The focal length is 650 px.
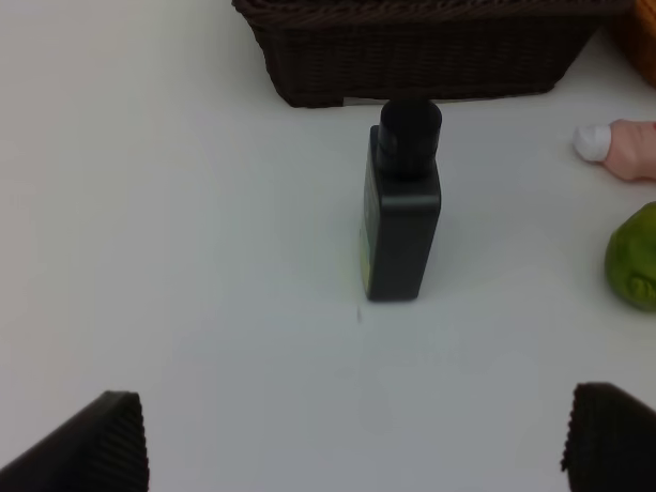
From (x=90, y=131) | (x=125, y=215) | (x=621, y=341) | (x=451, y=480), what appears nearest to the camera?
(x=451, y=480)

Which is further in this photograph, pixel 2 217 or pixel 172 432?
pixel 2 217

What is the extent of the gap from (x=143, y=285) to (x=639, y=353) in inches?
12.57

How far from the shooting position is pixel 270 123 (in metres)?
0.520

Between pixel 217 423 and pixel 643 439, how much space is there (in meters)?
0.307

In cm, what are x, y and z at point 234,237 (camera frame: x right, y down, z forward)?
(-6.5, -0.6, 45.1)

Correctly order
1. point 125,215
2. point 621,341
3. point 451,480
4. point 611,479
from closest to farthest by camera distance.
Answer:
point 611,479, point 451,480, point 621,341, point 125,215

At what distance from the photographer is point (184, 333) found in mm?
406

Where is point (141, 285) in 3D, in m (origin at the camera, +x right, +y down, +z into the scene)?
(-0.121, 0.025, 0.425)

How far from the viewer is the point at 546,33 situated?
48.9 cm

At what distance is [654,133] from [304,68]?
0.871ft

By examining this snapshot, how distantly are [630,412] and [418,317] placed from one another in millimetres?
317

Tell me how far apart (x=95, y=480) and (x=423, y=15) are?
41.3 cm

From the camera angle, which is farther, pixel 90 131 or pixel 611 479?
pixel 90 131

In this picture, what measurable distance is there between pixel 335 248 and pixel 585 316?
171mm

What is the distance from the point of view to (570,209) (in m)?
0.480

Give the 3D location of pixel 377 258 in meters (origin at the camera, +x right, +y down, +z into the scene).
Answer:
(0.029, 0.007, 0.376)

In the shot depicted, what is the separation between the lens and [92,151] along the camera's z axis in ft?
1.619

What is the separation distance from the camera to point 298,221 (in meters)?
0.462

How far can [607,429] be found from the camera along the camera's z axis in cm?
10.5

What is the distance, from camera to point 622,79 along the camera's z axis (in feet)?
1.874

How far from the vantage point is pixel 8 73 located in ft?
1.775
